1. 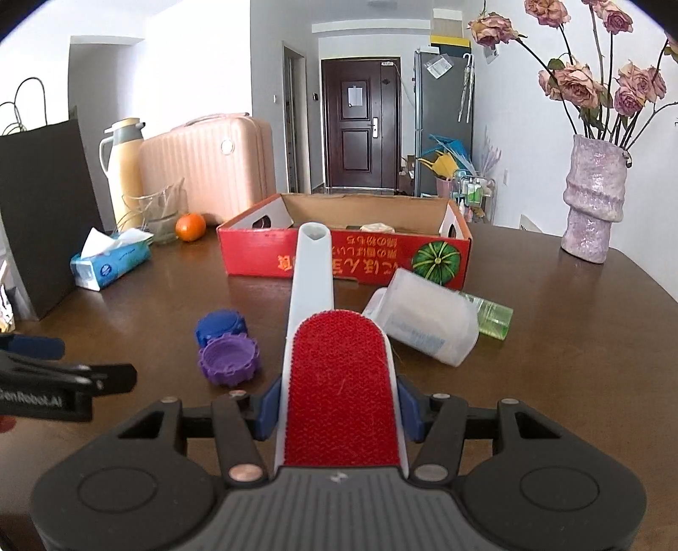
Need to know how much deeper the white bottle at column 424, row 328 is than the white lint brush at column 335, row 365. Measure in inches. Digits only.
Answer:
4.6
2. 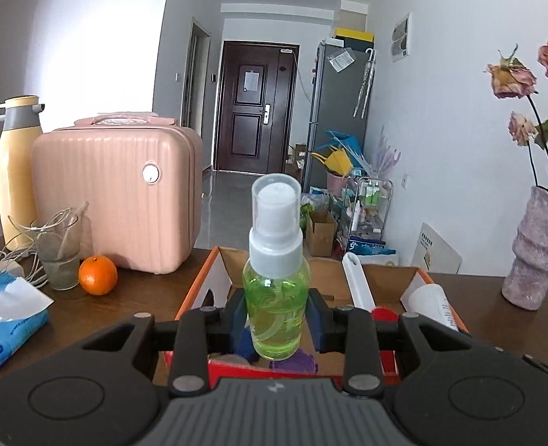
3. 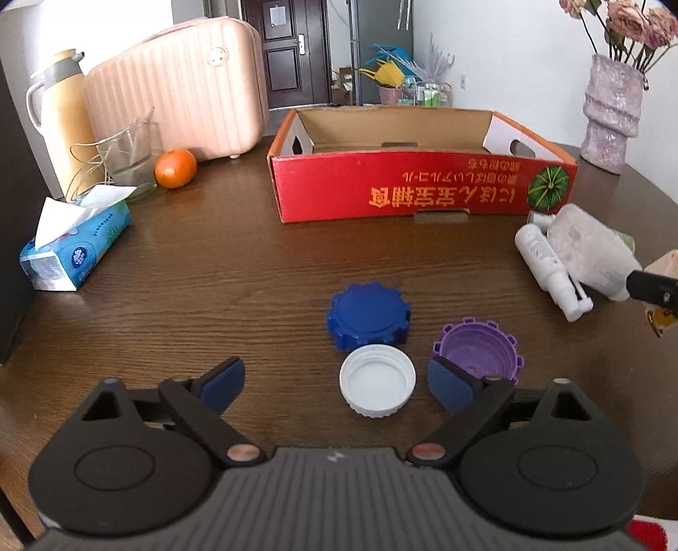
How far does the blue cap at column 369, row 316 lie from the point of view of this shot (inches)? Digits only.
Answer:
7.6
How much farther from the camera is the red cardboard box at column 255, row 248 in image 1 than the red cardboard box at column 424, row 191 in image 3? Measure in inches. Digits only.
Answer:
4.6
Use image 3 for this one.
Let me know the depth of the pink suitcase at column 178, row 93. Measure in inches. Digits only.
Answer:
14.6
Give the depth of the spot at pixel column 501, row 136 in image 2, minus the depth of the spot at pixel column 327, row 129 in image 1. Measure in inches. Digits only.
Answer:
-137.6
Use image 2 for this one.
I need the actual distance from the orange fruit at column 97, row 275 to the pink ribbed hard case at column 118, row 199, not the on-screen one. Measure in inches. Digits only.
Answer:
4.7
